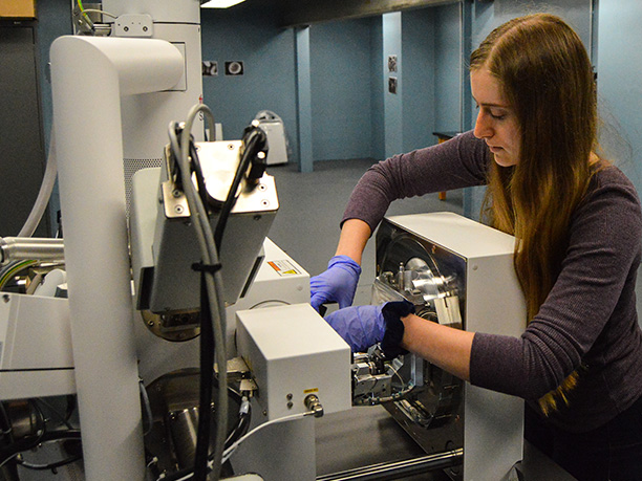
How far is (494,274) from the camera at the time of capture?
134cm

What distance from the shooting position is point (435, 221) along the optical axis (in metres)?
1.61

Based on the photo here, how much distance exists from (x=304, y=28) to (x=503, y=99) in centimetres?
779

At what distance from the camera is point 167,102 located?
1429 millimetres

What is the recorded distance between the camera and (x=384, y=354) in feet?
4.40

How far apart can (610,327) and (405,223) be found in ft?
1.75

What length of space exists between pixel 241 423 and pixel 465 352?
0.39 meters

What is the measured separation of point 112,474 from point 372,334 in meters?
0.50

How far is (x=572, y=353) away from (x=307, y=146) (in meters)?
7.73

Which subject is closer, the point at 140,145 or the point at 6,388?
the point at 6,388

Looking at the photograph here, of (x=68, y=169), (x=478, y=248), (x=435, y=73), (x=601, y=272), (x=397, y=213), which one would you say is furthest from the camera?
(x=435, y=73)

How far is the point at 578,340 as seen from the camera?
112 centimetres

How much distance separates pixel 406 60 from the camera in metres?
7.79

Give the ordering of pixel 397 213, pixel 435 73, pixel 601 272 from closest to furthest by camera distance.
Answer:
pixel 601 272 → pixel 397 213 → pixel 435 73

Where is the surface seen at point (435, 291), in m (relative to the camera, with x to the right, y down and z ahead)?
(0.24, 0.11, 1.44)

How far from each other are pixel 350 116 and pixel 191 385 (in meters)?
8.65

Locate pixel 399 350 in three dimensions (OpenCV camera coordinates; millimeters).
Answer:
(143, 202, 1273)

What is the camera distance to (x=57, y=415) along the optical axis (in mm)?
1117

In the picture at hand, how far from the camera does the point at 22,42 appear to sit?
5.06 m

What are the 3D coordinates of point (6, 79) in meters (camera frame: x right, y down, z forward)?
(-2.25, -1.16, 5.08)

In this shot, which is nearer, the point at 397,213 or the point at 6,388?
the point at 6,388

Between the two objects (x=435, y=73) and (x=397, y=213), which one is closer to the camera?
(x=397, y=213)

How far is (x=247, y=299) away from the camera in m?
1.35
